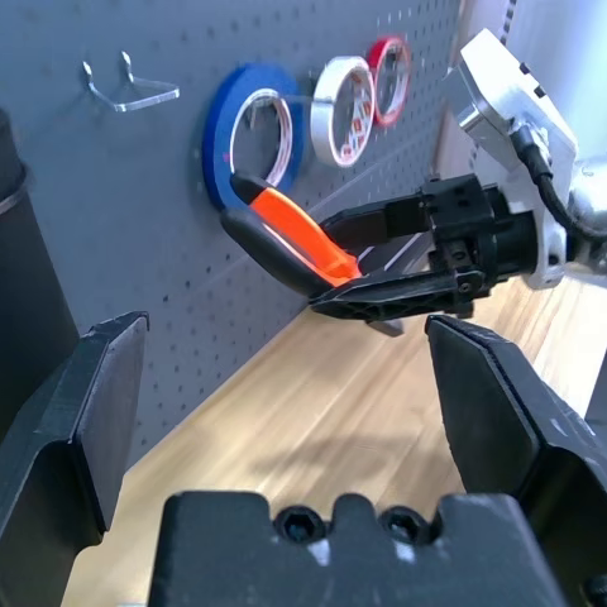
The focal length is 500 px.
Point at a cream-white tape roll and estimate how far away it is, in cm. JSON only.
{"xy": [340, 70], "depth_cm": 40.6}
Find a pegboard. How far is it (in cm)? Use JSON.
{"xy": [135, 239], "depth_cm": 33.2}
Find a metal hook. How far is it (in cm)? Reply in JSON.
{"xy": [172, 91], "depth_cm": 29.7}
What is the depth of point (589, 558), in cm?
7.0
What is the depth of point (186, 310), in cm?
40.1
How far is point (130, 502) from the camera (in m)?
0.39
